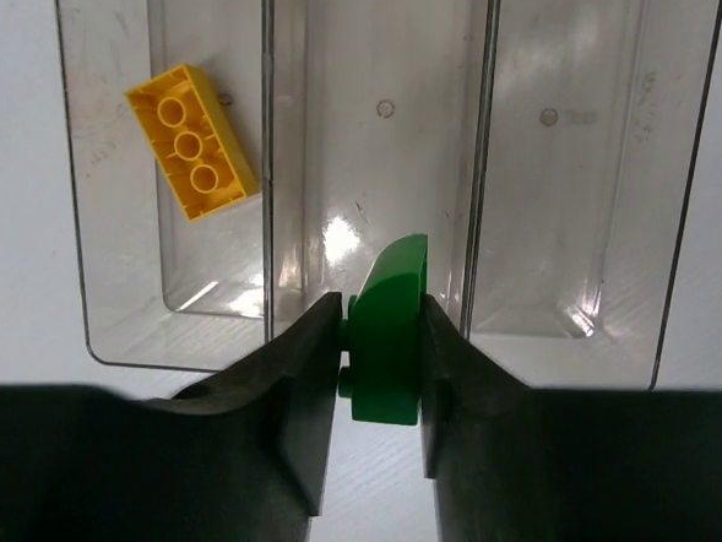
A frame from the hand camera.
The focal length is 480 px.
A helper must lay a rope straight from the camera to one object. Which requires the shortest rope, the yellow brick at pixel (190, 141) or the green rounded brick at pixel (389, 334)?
the green rounded brick
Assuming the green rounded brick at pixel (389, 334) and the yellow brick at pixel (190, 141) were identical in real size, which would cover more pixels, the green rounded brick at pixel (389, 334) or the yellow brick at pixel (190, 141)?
the green rounded brick
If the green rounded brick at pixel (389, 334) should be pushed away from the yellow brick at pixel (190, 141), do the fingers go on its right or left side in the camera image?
left
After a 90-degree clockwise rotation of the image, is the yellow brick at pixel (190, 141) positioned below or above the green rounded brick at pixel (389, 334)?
above
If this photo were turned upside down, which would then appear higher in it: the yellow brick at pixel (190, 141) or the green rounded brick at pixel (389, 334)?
the green rounded brick
